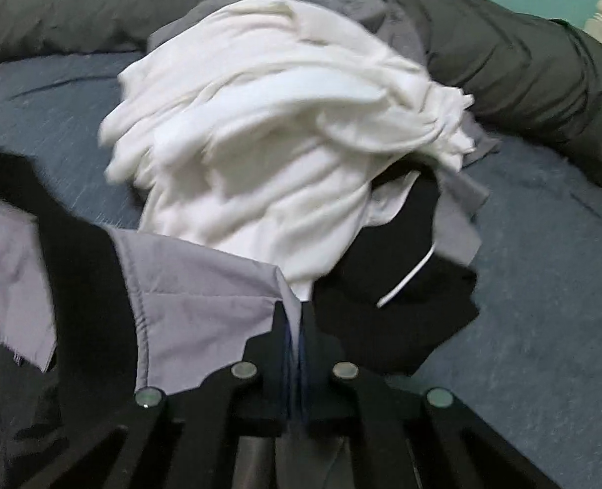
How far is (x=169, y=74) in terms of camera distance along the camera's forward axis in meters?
0.207

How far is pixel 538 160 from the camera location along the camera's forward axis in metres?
0.399

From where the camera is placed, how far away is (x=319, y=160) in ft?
0.593

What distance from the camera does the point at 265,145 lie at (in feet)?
0.529

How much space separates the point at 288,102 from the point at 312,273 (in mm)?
102

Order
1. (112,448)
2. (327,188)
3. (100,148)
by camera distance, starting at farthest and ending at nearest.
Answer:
1. (100,148)
2. (327,188)
3. (112,448)

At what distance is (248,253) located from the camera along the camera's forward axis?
173 mm

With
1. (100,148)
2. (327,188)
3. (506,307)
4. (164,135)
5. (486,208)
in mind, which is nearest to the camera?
(164,135)

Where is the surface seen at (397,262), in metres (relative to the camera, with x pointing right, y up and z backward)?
(0.070, -0.014, -0.215)

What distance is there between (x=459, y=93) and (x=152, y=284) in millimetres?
447

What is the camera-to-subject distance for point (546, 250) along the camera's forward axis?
11.31 inches

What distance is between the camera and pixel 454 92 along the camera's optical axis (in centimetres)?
35.4

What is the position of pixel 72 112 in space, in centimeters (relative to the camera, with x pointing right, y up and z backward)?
(-31.5, 18.0, -30.3)

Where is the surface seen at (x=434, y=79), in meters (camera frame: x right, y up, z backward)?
(0.208, 0.249, -0.385)

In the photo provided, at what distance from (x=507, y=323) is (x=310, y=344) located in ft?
0.772

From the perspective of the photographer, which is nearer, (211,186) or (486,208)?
(211,186)

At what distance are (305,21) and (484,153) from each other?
32.6 cm

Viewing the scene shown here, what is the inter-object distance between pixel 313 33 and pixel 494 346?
299mm

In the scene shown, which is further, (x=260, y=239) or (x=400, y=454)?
(x=260, y=239)

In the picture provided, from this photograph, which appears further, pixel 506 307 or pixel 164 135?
pixel 506 307

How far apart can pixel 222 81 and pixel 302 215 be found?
0.105 metres

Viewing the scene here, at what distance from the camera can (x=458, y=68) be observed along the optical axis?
36.7cm

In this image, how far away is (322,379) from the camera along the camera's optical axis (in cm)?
7.9
